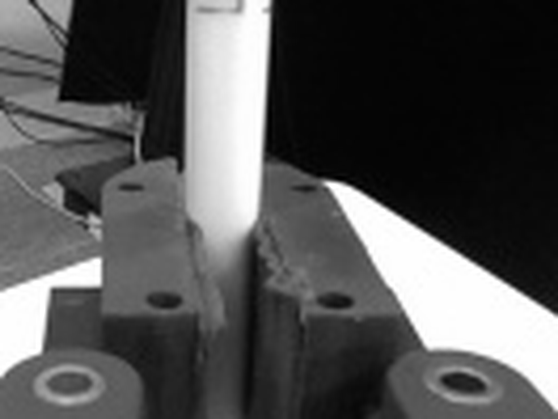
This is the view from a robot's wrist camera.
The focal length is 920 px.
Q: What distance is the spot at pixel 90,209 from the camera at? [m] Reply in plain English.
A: The estimated depth of the spot at pixel 90,209 from the camera is 1.78 meters.
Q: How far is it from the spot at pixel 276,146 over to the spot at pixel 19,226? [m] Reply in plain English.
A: The straight-line distance between the spot at pixel 276,146 and the spot at pixel 19,226 is 0.51 meters.
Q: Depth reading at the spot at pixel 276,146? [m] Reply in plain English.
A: The spot at pixel 276,146 appears at a camera distance of 1.69 meters.
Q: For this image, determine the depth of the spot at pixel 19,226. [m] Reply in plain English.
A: Looking through the camera, the spot at pixel 19,226 is about 1.68 meters away.
